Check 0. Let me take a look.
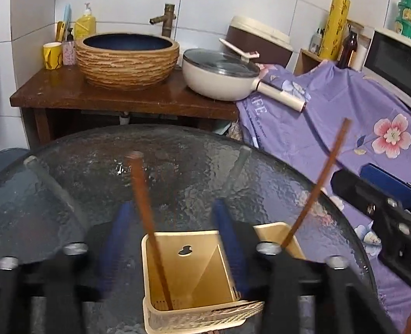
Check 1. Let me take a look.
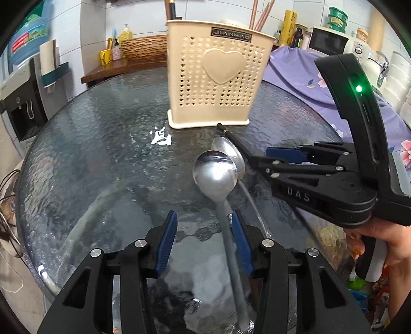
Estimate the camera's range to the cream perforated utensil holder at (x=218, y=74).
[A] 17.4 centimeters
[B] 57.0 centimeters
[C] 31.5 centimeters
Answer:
[A] 17.4 centimeters
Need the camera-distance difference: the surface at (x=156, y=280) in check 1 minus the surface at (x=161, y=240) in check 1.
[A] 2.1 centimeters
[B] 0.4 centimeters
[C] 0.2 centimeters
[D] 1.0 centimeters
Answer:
[A] 2.1 centimeters
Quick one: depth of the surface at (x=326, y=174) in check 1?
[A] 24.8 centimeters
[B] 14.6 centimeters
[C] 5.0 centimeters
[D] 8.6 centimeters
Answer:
[D] 8.6 centimeters
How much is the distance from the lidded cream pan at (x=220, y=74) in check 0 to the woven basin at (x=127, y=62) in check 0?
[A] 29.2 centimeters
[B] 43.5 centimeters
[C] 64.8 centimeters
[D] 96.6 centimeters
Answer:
[A] 29.2 centimeters
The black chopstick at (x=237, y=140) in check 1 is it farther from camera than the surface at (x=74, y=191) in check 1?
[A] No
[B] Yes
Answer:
[B] Yes
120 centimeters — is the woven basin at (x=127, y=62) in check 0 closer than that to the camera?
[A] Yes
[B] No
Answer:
[A] Yes
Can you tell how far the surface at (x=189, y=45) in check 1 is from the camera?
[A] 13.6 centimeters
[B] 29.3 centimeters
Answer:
[A] 13.6 centimeters
